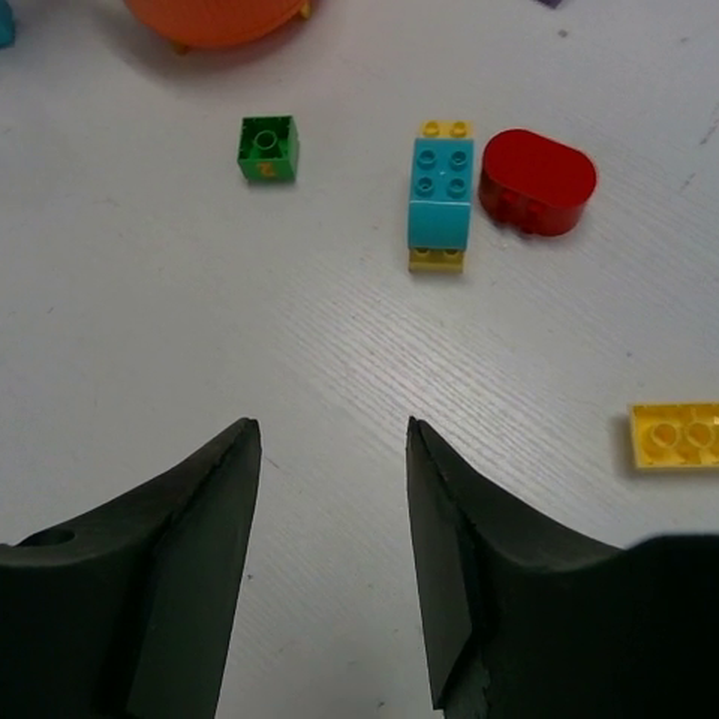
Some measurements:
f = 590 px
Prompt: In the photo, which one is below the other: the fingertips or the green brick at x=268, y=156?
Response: the fingertips

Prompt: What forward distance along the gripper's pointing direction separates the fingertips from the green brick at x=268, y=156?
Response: approximately 24.2 cm

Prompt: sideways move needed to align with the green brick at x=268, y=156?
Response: left 4.9 cm

